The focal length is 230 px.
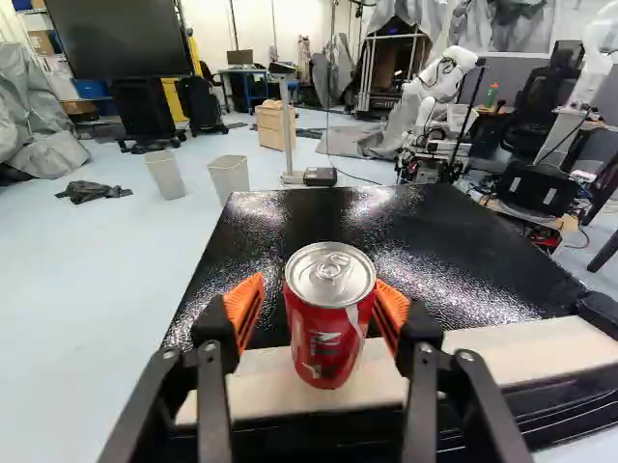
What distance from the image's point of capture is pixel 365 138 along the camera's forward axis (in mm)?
3315

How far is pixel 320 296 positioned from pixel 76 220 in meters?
2.674

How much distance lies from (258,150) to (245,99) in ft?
11.708

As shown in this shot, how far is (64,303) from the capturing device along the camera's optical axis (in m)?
1.205

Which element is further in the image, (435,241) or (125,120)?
(125,120)

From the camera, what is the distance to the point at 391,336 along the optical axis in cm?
14.7

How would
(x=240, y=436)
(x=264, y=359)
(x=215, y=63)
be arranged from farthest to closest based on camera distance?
(x=215, y=63) → (x=264, y=359) → (x=240, y=436)

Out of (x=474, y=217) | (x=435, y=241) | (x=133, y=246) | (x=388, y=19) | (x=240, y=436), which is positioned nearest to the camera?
(x=240, y=436)

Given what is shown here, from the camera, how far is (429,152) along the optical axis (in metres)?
1.973

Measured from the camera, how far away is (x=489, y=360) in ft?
0.641

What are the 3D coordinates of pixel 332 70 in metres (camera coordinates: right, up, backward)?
(0.455, 5.035, -6.736)

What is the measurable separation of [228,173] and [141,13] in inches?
96.58

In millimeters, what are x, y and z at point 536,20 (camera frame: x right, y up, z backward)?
(2666, 2693, -2617)

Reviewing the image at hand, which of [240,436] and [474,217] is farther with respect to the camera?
[474,217]

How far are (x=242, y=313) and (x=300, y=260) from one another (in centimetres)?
4.9

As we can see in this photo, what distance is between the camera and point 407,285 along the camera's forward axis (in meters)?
0.266

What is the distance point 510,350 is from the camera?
202mm

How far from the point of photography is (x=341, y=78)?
6.926m

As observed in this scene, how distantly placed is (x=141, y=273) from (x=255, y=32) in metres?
7.180

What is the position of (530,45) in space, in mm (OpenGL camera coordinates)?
(2720, 2502, -2791)

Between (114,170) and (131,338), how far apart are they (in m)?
2.800

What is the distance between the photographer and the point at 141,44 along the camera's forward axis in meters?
2.670
